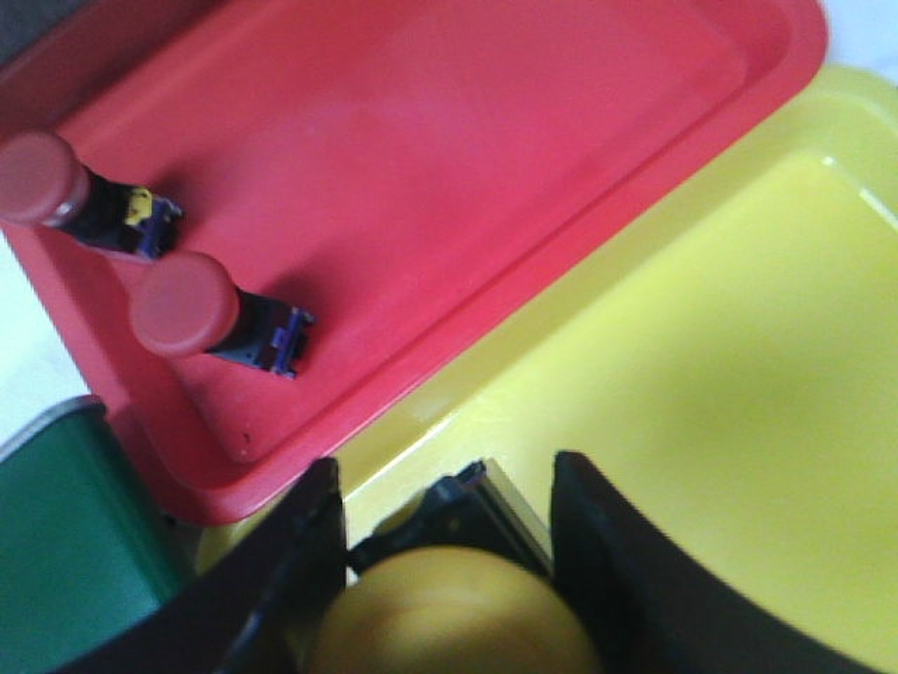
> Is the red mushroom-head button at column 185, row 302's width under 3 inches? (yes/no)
yes
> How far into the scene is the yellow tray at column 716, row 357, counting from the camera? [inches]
10.9
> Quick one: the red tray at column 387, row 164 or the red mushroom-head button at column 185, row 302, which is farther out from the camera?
red tray
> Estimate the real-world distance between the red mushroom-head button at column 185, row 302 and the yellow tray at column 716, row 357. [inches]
8.0
